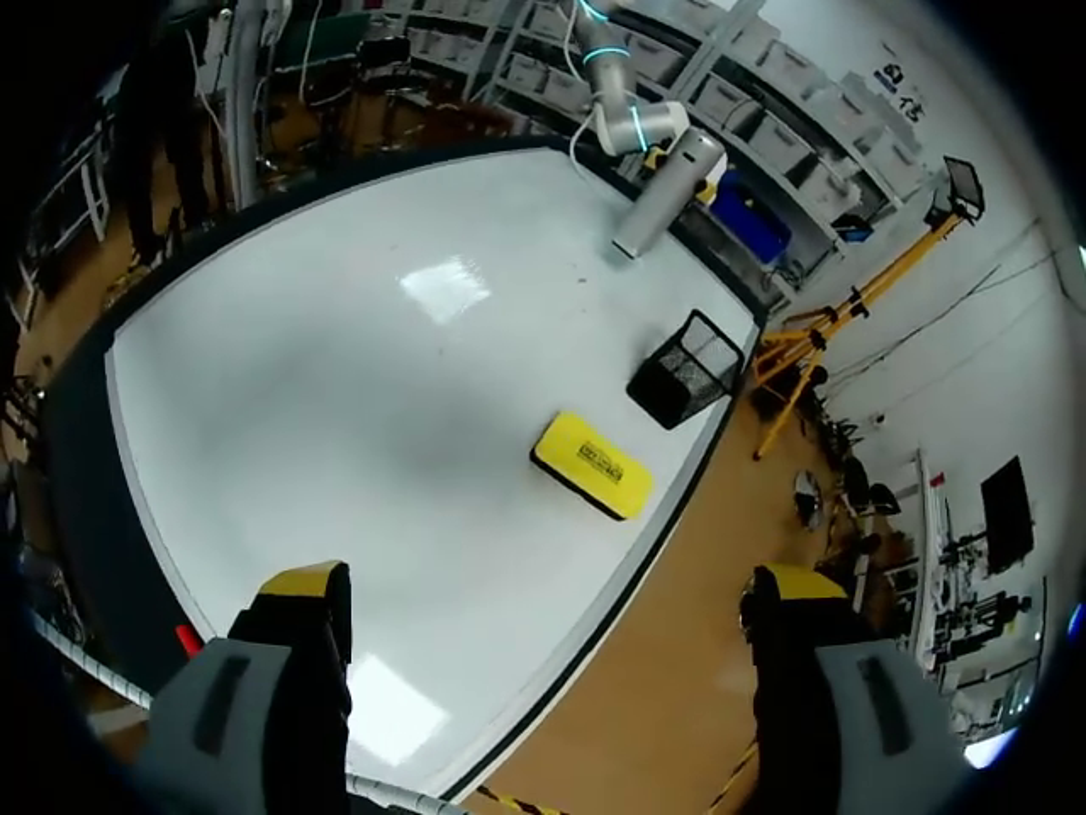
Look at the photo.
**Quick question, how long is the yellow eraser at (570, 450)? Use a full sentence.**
The length of the yellow eraser at (570, 450) is about 0.110 meters.

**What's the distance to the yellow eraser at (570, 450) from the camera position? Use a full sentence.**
From the viewpoint of this photo, the yellow eraser at (570, 450) is 0.302 meters away.

